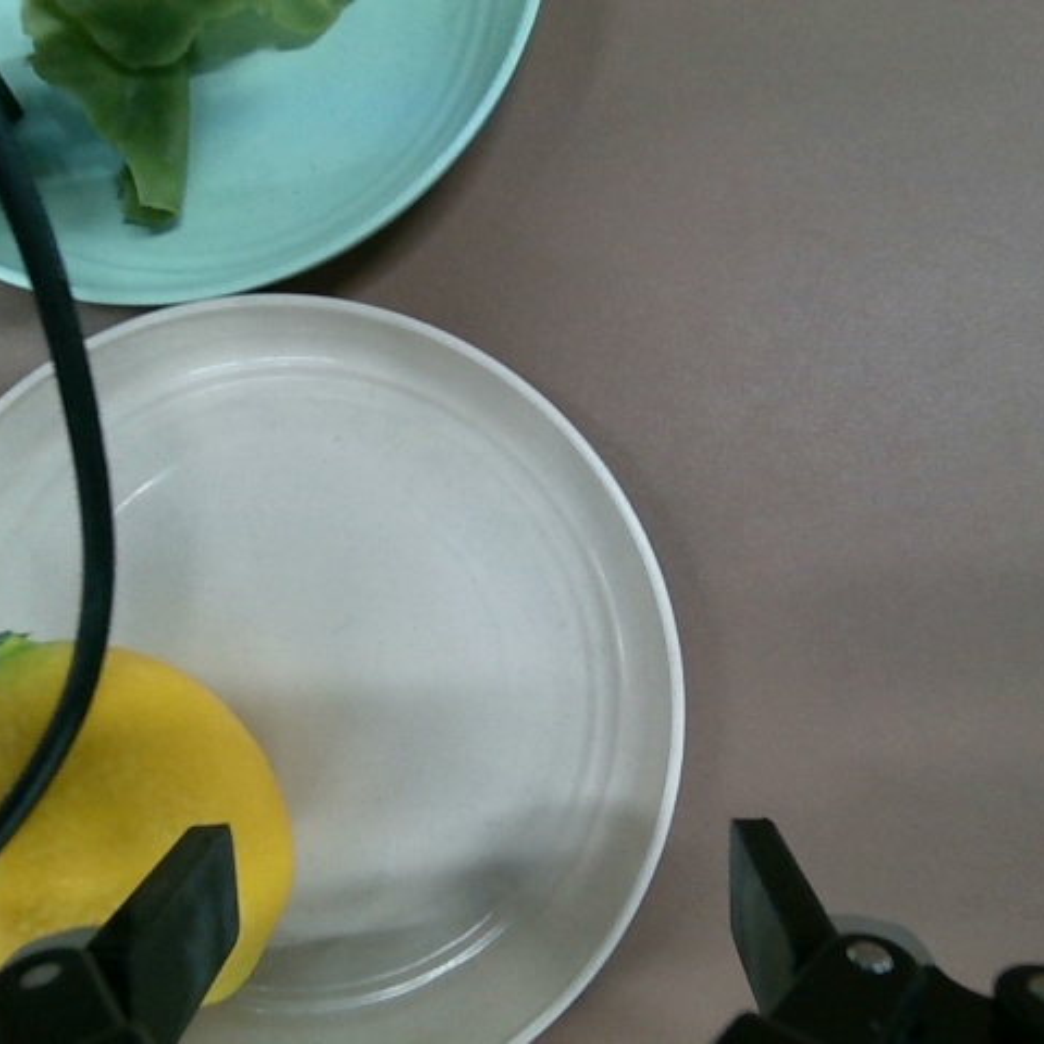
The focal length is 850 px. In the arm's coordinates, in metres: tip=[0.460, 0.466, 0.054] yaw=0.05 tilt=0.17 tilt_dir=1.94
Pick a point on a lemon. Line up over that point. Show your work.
Lemon: at (103, 808)
Spot straight below the gripper: (505, 775)
Offset right in the image: about -0.074 m
Offset up in the image: about 0.007 m, ignoring height (the point only appears below the landing spot because of the viewpoint)
Image right, in the arm's axes = (cos(yaw), sin(yaw)) = (cos(0.05), sin(0.05)) = (0.999, 0.050)
Image up, in the arm's axes = (-sin(yaw), cos(yaw)) = (-0.050, 0.999)
Move = offset right * image right + offset up * image up = -0.074 * (0.999, 0.050) + 0.007 * (-0.050, 0.999) = (-0.074, 0.003) m
New position = tip + move = (0.460, 0.466) + (-0.074, 0.003) = (0.386, 0.469) m
Distance to move = sqrt((-0.074)^2 + 0.003^2) = 0.074 m
Lined up before the move (within 0.02 m)? 0.074 >= 0.02, so no
